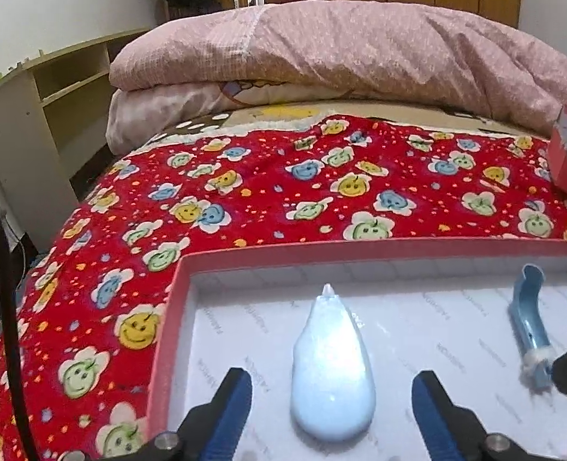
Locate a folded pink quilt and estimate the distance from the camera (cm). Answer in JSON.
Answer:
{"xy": [344, 43], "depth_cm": 56.3}

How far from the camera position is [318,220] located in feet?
0.87

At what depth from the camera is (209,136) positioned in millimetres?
463

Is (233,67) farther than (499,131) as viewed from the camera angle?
Yes

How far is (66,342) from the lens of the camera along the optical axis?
0.624 feet

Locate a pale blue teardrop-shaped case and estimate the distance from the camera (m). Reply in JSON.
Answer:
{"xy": [327, 348], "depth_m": 0.157}

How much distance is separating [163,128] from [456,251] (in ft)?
1.96

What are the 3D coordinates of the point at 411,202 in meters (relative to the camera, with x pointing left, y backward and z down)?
(-0.112, -0.281, -0.027)

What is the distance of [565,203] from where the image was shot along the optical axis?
28.4 cm

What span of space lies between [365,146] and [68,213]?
45.14 inches

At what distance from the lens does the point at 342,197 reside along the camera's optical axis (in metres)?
0.29

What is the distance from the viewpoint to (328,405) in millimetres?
136

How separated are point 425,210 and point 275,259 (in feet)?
0.50

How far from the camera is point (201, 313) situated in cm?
19.3

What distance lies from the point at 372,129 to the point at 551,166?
24.1 centimetres

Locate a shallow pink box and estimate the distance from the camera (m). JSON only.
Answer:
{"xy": [382, 247], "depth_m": 0.184}

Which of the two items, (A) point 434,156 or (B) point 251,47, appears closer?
(A) point 434,156

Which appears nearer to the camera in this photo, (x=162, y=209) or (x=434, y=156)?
(x=162, y=209)

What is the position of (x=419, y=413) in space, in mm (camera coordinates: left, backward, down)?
(-46, -95, 62)

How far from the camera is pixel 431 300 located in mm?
184
